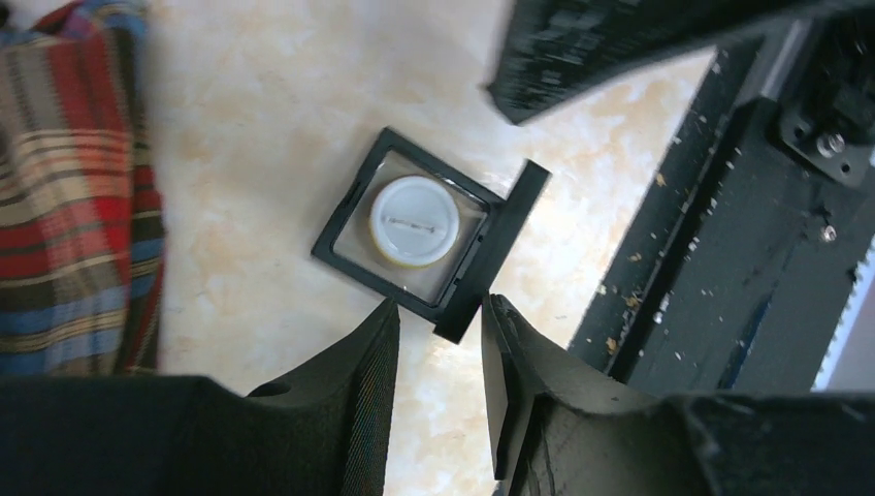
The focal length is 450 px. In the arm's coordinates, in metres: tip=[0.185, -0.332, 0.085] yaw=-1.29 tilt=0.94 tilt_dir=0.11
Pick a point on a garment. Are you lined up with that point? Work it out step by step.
Garment: at (80, 200)
Where the gripper would land if lowered straight down: (412, 294)
Offset right in the image ≈ -0.115 m
Offset up in the image ≈ 0.033 m
Image right, in the arm's axes = (cos(yaw), sin(yaw)) = (cos(-1.29), sin(-1.29)) = (0.277, -0.961)
Image up, in the arm's axes = (-sin(yaw), cos(yaw)) = (0.961, 0.277)
Move = offset right × image right + offset up × image up = -0.115 × (0.277, -0.961) + 0.033 × (0.961, 0.277) = (0.000, 0.120) m
New position = tip + move = (0.185, -0.332) + (0.000, 0.120) = (0.185, -0.212) m
Distance to move = √(0.000² + 0.120²) = 0.120 m
Lined up (within 0.02 m)? 0.120 ≥ 0.02, so no
